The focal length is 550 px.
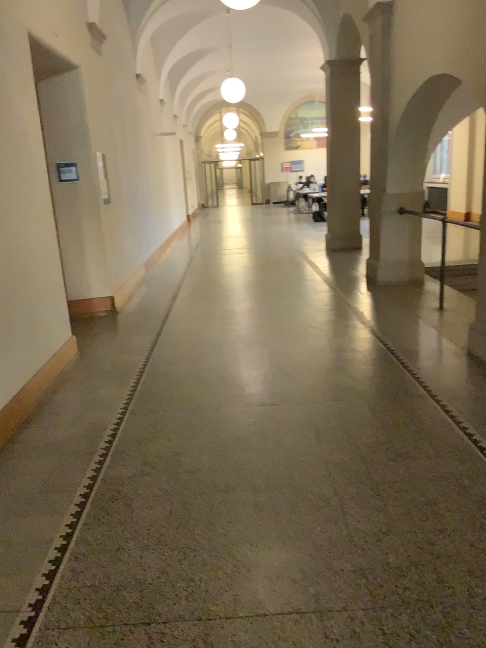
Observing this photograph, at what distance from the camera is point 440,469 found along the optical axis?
2.83 m

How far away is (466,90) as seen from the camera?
4.56 m

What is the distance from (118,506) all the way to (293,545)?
88 centimetres

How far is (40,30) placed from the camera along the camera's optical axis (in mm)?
4476

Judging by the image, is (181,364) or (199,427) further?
(181,364)

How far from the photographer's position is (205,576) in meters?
2.17

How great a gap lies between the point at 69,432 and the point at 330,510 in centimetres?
176

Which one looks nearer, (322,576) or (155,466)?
(322,576)

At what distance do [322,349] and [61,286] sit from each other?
2361mm

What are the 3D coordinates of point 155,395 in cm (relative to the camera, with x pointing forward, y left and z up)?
(398, 63, -52)

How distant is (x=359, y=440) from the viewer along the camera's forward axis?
125 inches

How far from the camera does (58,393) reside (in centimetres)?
411

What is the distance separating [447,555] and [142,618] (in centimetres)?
120

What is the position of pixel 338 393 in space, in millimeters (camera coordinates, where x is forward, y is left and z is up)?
(3840, -659, -481)

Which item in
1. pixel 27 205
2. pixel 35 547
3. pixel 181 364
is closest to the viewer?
pixel 35 547

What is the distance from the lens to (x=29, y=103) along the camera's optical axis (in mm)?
4046

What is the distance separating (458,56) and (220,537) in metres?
4.29

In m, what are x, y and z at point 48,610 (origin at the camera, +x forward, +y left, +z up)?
(2.04, 0.71, -1.05)

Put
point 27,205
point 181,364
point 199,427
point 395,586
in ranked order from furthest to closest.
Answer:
1. point 181,364
2. point 27,205
3. point 199,427
4. point 395,586

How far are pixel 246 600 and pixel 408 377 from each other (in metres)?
2.38

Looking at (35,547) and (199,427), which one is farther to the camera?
(199,427)

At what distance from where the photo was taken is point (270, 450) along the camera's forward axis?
3125 mm

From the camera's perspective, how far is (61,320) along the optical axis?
15.1ft
